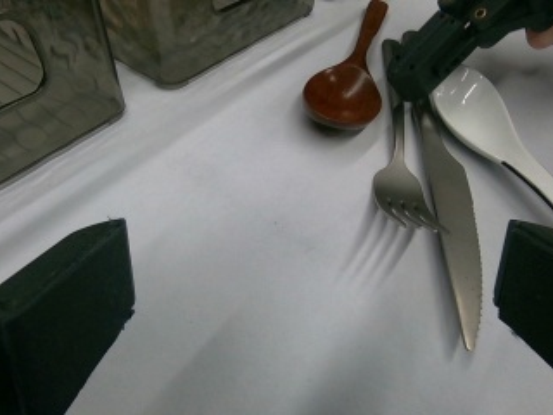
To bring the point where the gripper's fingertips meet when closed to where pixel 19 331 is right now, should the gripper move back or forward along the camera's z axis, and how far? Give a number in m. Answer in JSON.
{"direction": "back", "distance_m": 0.059}

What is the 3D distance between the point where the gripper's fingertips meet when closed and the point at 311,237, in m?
0.042

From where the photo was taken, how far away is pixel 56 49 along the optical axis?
0.144 meters

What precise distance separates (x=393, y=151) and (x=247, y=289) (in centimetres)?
10.6

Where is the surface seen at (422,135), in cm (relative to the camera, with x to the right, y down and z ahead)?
(7.7, -3.8, 19.7)

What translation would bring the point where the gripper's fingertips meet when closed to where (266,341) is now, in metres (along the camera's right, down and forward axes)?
(-0.014, 0.038, 0.013)

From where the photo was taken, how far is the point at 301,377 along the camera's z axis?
0.120 m

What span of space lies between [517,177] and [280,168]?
0.122 metres

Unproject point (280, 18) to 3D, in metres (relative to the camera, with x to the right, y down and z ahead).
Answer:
(0.003, -0.128, 0.254)

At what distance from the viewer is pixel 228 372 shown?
0.119 m

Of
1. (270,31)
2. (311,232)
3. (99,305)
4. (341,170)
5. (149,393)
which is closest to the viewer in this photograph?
(99,305)

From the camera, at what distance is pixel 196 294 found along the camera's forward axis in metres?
0.135

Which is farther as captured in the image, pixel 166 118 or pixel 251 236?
pixel 166 118

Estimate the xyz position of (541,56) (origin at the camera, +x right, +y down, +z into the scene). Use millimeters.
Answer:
(200, -114, 278)

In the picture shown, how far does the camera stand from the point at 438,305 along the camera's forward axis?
0.141 m

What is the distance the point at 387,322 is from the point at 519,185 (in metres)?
0.110

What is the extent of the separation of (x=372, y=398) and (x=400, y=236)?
6.8 centimetres

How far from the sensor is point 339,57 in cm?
24.8

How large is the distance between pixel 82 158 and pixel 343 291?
0.129m

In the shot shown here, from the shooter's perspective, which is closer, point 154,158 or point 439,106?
point 154,158

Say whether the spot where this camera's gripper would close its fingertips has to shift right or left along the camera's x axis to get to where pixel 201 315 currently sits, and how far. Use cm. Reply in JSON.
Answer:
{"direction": "left", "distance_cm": 3.7}

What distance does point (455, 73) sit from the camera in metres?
0.208

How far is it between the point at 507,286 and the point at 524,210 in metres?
0.118

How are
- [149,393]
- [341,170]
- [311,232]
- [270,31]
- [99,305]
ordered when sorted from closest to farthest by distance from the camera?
[99,305], [149,393], [311,232], [341,170], [270,31]

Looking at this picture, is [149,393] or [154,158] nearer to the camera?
[149,393]

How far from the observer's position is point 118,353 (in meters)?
0.120

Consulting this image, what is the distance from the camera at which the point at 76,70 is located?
0.156m
